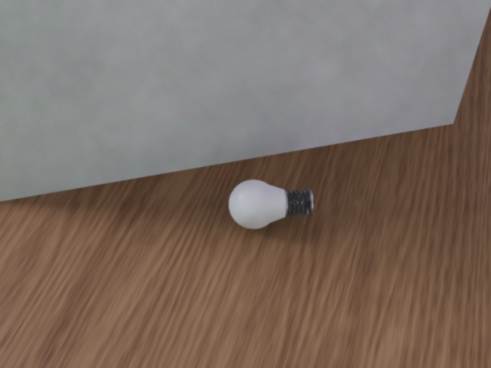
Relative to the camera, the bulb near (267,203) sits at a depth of 29.3 cm.
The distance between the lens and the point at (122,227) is 30.6 cm.
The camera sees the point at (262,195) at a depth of 29.3 cm.
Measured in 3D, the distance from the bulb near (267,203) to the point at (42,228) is 9.9 cm.
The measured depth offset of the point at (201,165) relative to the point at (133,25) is 6.4 cm.
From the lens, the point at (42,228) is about 30.4 cm away.
